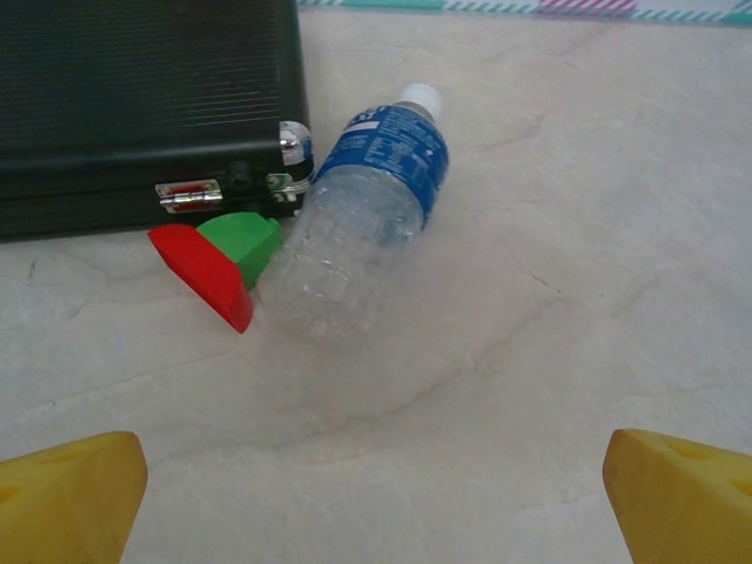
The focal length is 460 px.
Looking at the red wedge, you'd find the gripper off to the right in this shot.
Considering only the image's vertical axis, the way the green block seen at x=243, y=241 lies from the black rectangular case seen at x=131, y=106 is down.
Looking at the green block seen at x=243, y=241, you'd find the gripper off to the right in this shot.
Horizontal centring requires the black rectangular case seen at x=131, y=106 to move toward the right.
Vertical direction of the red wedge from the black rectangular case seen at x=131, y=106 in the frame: down
